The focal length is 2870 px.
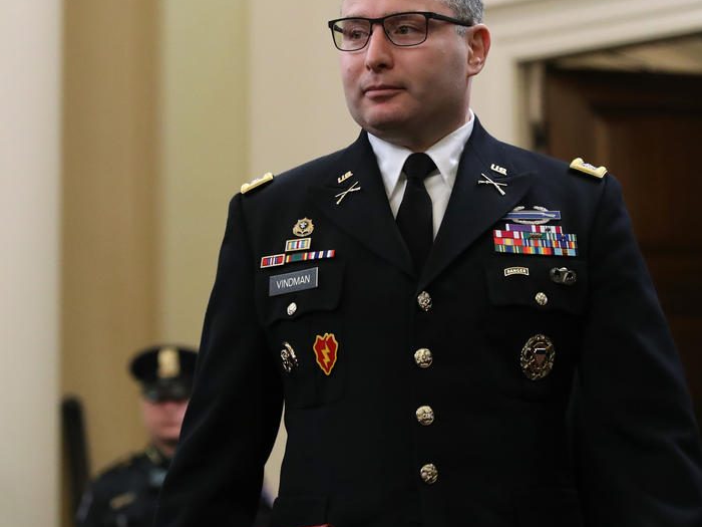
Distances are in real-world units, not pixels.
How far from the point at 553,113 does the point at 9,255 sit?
91.1 inches

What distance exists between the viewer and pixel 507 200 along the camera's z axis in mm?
3838

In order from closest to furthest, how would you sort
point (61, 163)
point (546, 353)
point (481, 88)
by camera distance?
point (546, 353)
point (481, 88)
point (61, 163)

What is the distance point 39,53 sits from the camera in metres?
11.9

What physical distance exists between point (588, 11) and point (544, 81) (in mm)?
538

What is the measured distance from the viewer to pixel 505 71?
10.8m

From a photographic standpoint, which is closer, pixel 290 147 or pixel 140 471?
pixel 140 471

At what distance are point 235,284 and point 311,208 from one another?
15 centimetres

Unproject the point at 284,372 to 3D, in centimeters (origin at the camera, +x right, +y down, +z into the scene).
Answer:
(-9, 15, 384)

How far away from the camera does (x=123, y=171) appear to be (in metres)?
13.1

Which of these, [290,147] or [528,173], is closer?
[528,173]

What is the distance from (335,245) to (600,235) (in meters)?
0.36

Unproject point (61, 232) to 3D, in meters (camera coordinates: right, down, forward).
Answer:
(-1.29, -0.14, 12.80)

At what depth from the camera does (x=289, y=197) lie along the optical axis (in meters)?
4.05

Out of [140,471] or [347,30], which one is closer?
[347,30]

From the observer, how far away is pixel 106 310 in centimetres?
1302

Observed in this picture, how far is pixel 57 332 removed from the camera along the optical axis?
39.1 feet

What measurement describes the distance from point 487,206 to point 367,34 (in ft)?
0.91

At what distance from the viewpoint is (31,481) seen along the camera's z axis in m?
11.4

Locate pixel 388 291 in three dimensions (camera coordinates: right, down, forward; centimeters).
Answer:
(5, 4, 373)

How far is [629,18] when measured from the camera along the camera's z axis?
1017 cm

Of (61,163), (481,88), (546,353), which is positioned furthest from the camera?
(61,163)

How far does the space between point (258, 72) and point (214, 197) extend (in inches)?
50.8
